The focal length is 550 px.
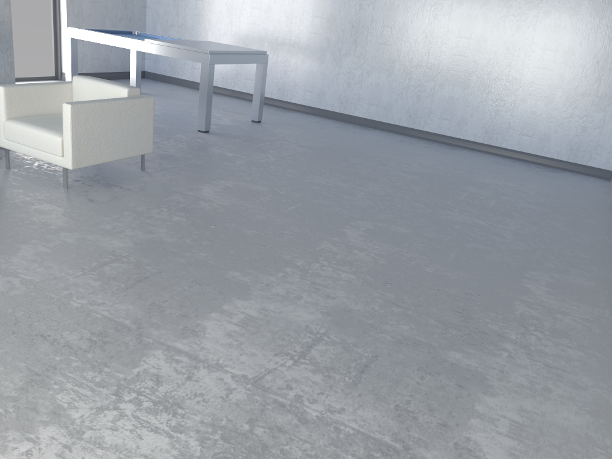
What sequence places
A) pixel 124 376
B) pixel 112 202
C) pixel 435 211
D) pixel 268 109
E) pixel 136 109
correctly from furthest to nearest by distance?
pixel 268 109 → pixel 435 211 → pixel 136 109 → pixel 112 202 → pixel 124 376

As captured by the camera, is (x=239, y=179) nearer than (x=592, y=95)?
Yes

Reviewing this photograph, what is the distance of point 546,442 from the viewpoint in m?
2.03

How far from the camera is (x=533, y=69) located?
6.52 meters

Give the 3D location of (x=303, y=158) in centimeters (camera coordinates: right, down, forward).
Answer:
(-3, -71, 551)

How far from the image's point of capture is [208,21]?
27.4 ft

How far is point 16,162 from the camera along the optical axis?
421 centimetres

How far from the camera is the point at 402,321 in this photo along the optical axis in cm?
272

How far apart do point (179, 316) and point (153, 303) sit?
160 millimetres

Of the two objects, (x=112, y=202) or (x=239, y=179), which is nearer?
(x=112, y=202)

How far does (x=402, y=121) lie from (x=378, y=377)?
5612mm

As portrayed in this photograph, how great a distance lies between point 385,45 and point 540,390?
579 centimetres

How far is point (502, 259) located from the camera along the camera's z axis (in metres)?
3.67

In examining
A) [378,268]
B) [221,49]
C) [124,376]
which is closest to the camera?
[124,376]

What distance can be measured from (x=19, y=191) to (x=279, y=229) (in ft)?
5.73

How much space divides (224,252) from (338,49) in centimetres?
513

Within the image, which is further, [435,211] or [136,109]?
[435,211]

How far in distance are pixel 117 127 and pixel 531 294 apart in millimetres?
2984

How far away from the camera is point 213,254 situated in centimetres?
315

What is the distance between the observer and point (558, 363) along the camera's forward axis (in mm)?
2555

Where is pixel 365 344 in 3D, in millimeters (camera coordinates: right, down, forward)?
(264, 516, 2480)

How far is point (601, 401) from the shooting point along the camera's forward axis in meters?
2.31

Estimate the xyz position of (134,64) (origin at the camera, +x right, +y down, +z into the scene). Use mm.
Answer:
(-2324, -2238, 7533)
